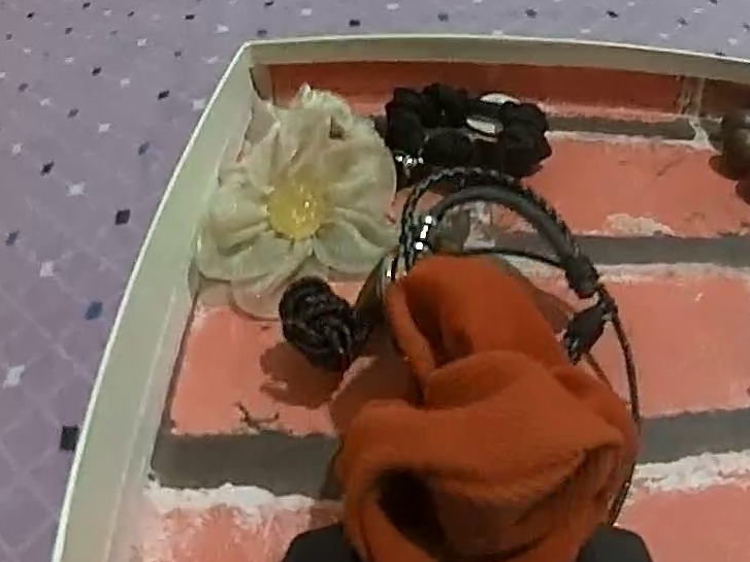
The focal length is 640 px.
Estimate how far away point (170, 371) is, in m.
0.169
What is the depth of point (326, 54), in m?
0.256
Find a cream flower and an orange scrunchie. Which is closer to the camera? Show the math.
Cream flower: pixel (303, 204), depth ≈ 19.3 cm
Orange scrunchie: pixel (475, 484), depth ≈ 8.3 cm
Comparison: 8.3 < 19.3
Closer: orange scrunchie
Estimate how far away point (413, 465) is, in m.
0.086
